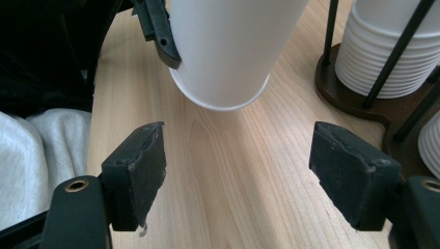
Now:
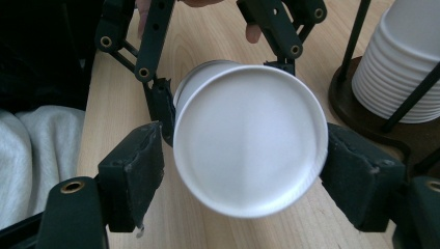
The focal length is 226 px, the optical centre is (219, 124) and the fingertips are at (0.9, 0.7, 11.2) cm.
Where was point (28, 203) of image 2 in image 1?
[47, 190]
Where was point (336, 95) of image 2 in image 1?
[322, 79]
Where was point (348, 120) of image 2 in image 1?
[332, 101]
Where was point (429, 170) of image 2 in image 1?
[406, 138]
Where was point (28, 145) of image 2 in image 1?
[41, 141]
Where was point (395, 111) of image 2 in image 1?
[372, 87]
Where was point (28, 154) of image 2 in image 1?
[42, 148]
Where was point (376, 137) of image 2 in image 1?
[358, 113]
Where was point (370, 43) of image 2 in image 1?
[346, 28]
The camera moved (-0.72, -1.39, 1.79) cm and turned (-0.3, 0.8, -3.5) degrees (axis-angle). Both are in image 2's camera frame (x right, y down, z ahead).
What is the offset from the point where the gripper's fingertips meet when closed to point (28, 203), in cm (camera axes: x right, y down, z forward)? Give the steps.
Match in image 1: (47, 190)
Lens distortion: small, but the shift is too small to rely on once the turn is undone
Depth ≈ 18.3 cm
Right of the camera ≈ -15.6 cm
Down from the camera ≈ 6.5 cm
Offset = (right, down, depth) - fingertips = (-15.6, 6.5, 18.3) - (0.9, 0.7, 11.2) = (-16.5, 5.8, 7.1) cm
If I closed now, would that point be between the fingertips? no
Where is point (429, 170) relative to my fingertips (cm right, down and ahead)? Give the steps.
Match in image 1: (406, 138)
Lens distortion: small
With the camera's turn undone = (406, 138) rotated by (0.3, -0.8, 3.5) degrees = (400, 148)
Disparity in x = 400 - 429 = -29 px
Pixels from centre = 400 - 219 = 181 px
Depth = (focal length × move right - pixels from centre × move ahead) / disparity = (226 × (-0.72) - 181 × 1.79) / (-29) = (-162.72 - 323.99) / (-29) = -486.71 / (-29) = 16.8 cm
Right of the camera = (x - centre x) × depth / focal length = (429 - 219) × 16.8 / 226 = 15.6 cm
Down from the camera = (y - centre y) × depth / focal length = (170 - 124) × 16.8 / 226 = 3.4 cm
Offset = (right, down, depth) - fingertips = (15.6, 3.4, 16.8) - (0.9, 0.7, 11.2) = (14.7, 2.7, 5.6) cm
If I closed now, would that point be between the fingertips? no
